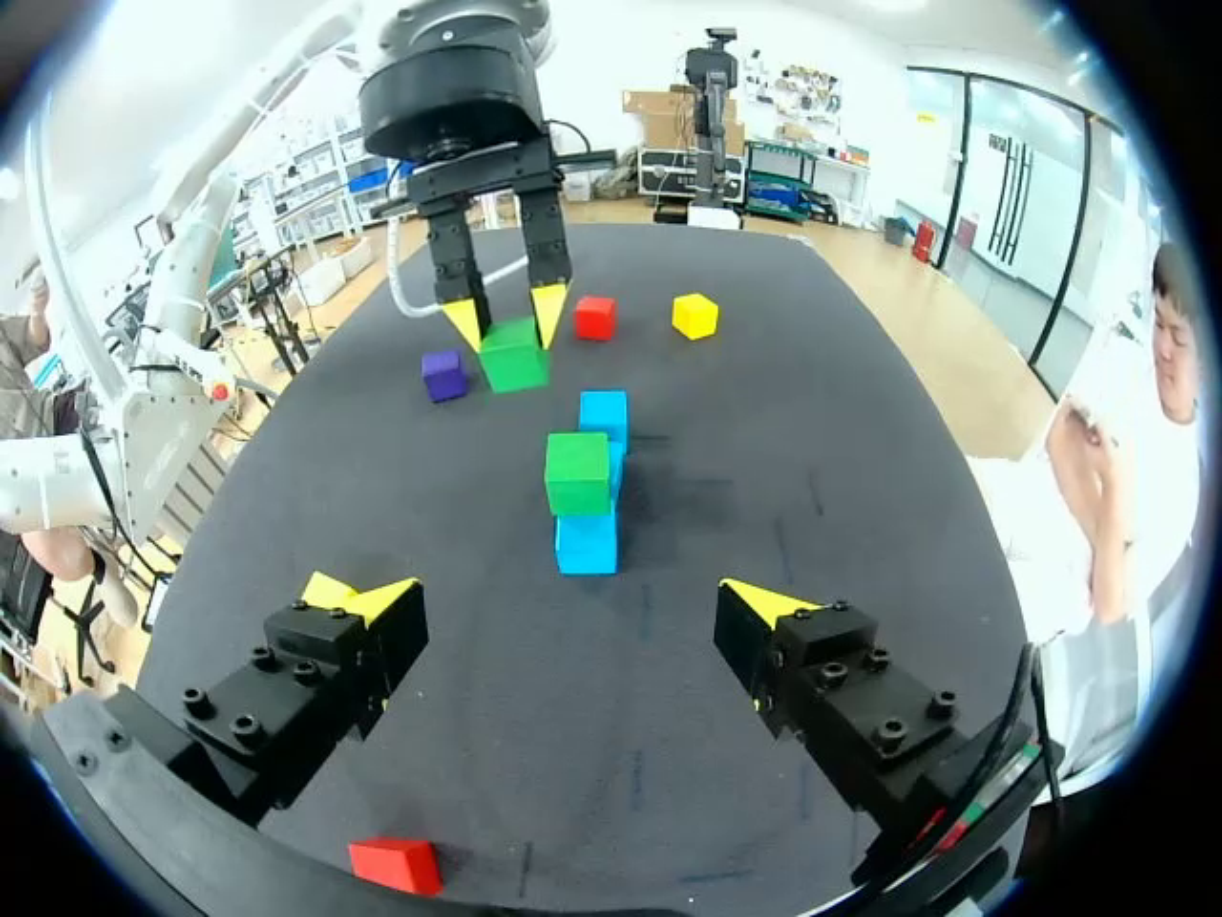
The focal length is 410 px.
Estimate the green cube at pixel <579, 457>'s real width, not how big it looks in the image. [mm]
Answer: My estimate is 30 mm.
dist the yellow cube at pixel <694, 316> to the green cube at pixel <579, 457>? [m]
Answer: I'd say 0.219 m.
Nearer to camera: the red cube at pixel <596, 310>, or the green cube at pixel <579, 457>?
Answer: The green cube is in front.
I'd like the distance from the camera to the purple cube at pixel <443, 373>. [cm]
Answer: That's 30.0 cm.
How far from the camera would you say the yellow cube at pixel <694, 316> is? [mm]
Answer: 343 mm.
